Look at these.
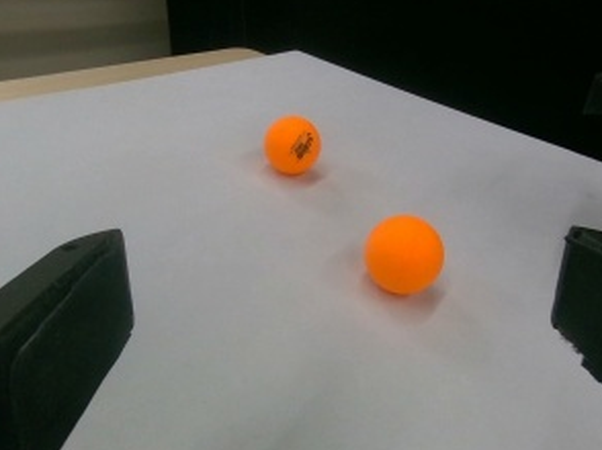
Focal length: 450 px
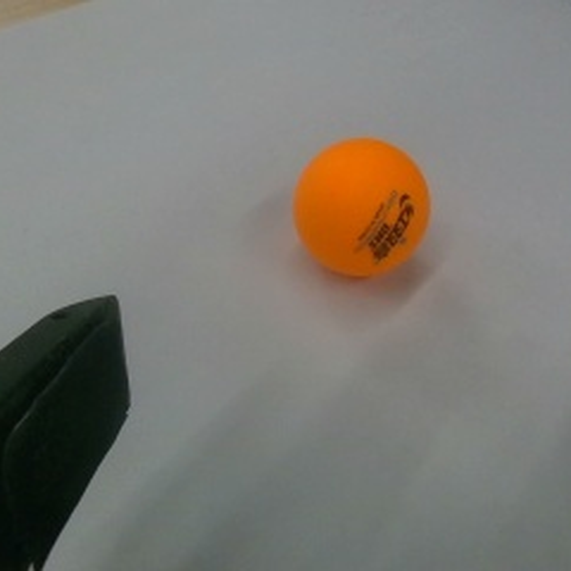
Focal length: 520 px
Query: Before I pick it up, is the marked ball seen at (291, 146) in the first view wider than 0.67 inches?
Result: Yes.
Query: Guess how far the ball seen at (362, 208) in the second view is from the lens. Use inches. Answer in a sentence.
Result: The ball seen at (362, 208) in the second view lies at roughly 5.3 inches from the camera.
